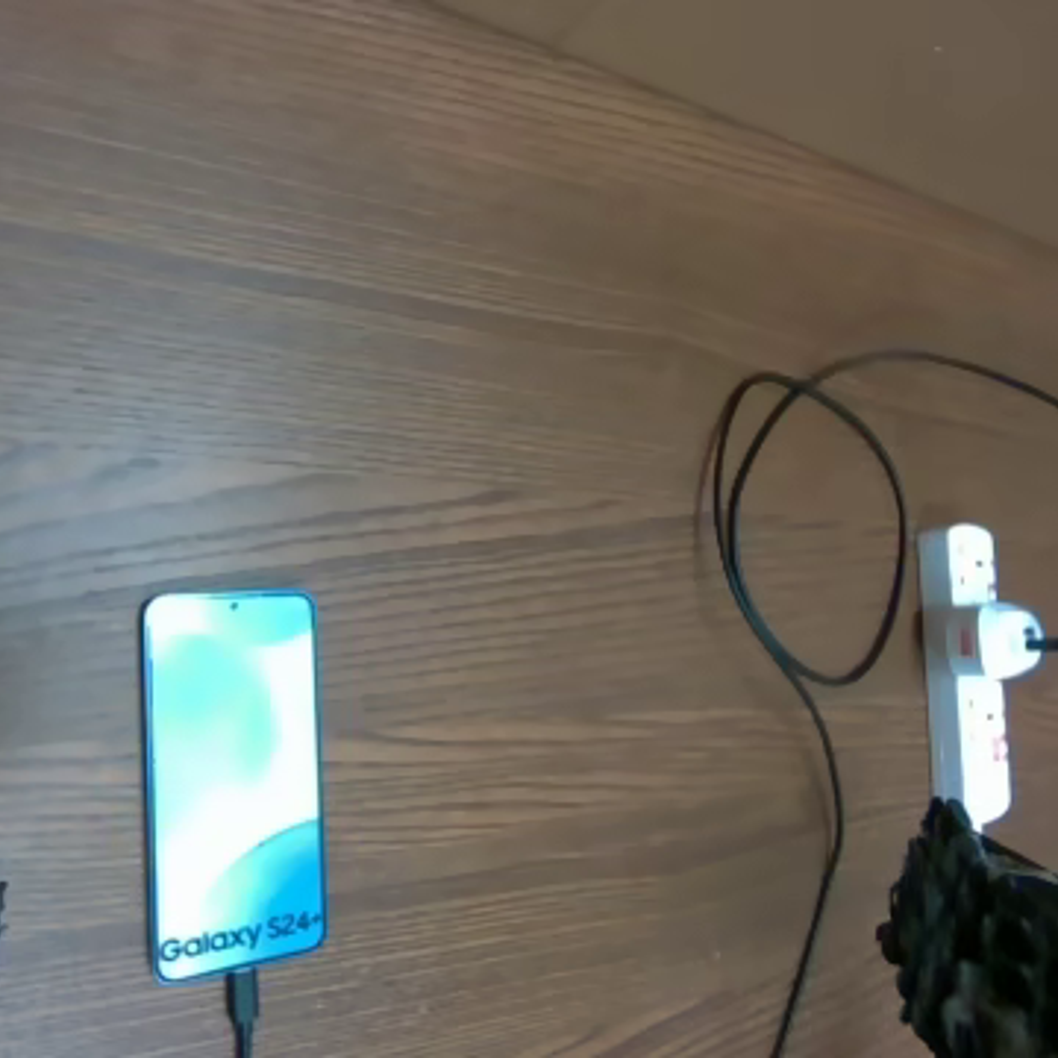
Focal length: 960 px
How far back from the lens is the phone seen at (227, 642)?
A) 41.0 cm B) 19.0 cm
A)

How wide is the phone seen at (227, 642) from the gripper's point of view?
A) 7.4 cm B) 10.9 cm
A)

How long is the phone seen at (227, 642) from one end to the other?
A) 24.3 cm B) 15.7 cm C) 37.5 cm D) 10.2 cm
B)

